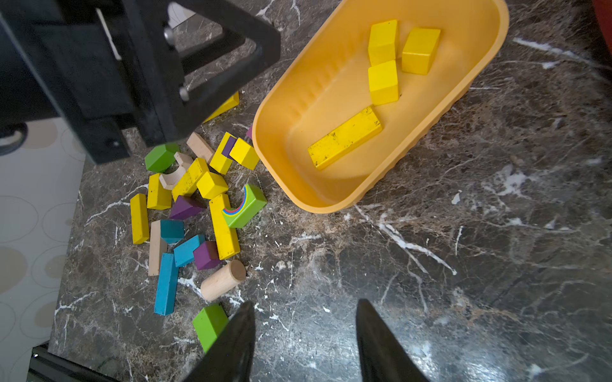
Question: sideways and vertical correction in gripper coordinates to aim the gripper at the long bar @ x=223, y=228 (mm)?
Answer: Move the gripper 124 millimetres to the left and 106 millimetres down.

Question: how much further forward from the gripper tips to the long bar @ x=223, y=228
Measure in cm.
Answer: 20.1 centimetres more.

